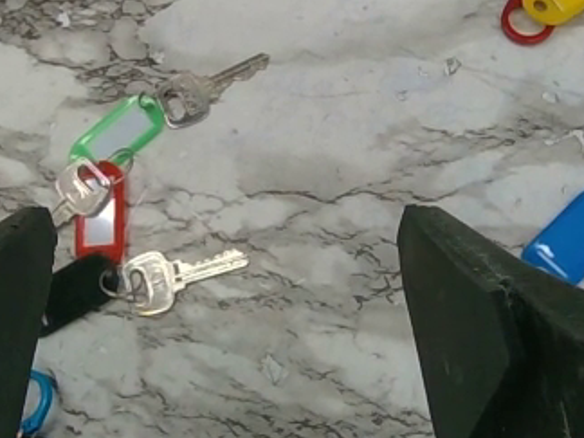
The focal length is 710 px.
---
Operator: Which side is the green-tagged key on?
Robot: Left.
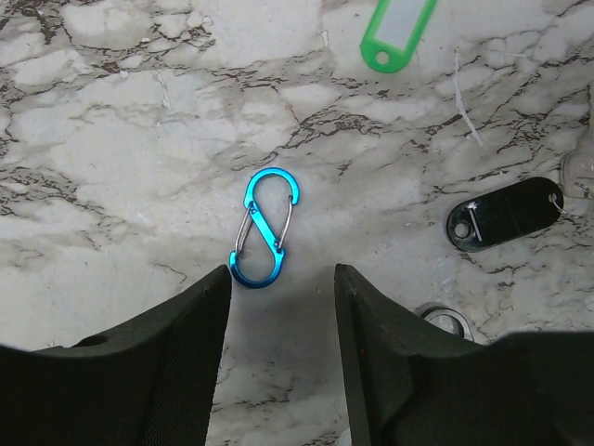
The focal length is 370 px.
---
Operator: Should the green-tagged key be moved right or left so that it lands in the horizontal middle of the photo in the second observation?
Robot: Left.
